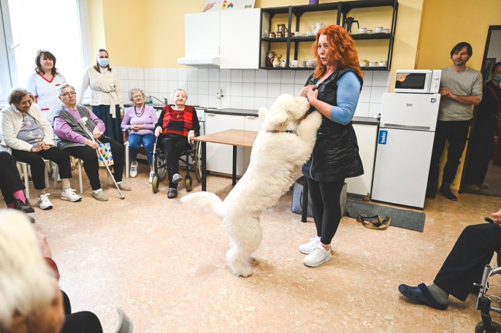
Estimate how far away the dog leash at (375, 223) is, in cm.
293.9
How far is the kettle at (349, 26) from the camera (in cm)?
362.3
